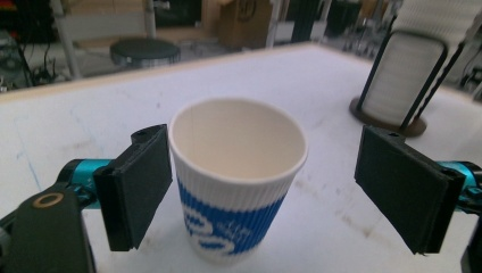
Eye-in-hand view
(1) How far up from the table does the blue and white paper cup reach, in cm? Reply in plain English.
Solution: Its top is 9.1 cm up.
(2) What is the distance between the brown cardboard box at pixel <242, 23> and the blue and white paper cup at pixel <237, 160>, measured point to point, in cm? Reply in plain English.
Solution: I'd say 256.1 cm.
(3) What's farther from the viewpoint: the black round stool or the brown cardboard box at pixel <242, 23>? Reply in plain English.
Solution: Farther: the brown cardboard box
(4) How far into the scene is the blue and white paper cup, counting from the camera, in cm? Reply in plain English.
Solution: Depth: 18.1 cm.
